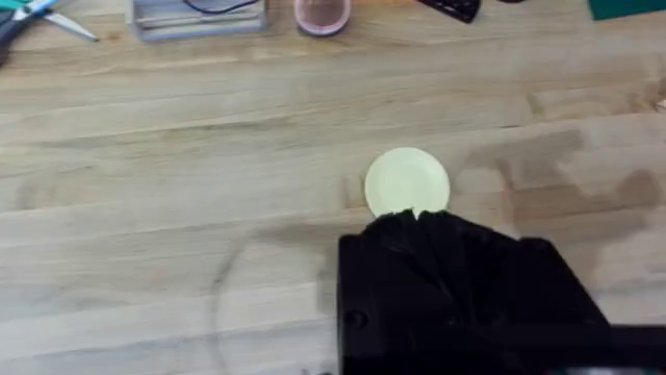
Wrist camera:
If I drew a straight line from the surface at (395, 144) to the surface at (207, 225), how long would it be?
[A] 0.45 metres
[B] 0.28 metres
[B]
Need depth of the surface at (607, 158) from the camera.
[A] 0.54 metres
[B] 3.86 metres
[C] 1.04 metres
[D] 2.00 metres
[A]
Tell me how far into the scene the surface at (22, 92) sits, measured from the camera.
[A] 0.37 metres
[B] 0.25 metres
[C] 0.18 metres
[D] 0.53 metres
[D]
What distance is the surface at (60, 50) from the camera at?
[A] 0.54 metres
[B] 0.81 metres
[A]
So is the surface at (207, 225) further from the camera than 0.7 metres, would you say?
[A] Yes
[B] No
[B]
the depth at the surface at (395, 144)?
[A] 0.53 metres
[B] 0.33 metres
[A]
Between the surface at (60, 50) and the surface at (542, 149), what's the distance?
[A] 1.32 metres
[B] 0.70 metres
[C] 0.37 metres
[D] 2.47 metres
[B]
